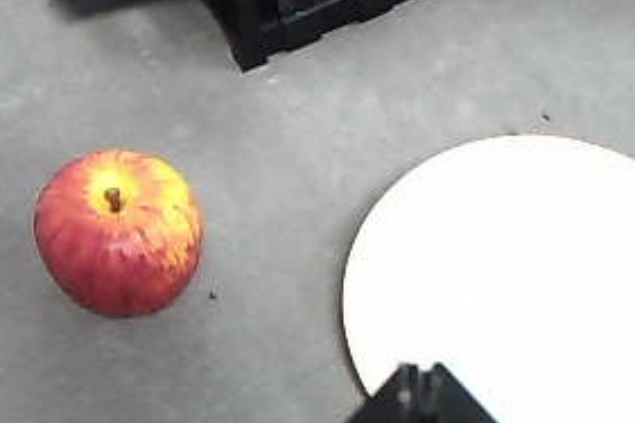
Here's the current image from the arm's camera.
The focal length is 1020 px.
Compared with 1in, is the apple seen at column 116, row 216 wider?
Answer:
yes
Should the apple seen at column 116, row 216 be slid right or left to be centred horizontally, assuming the camera doesn't move?
Answer:
right
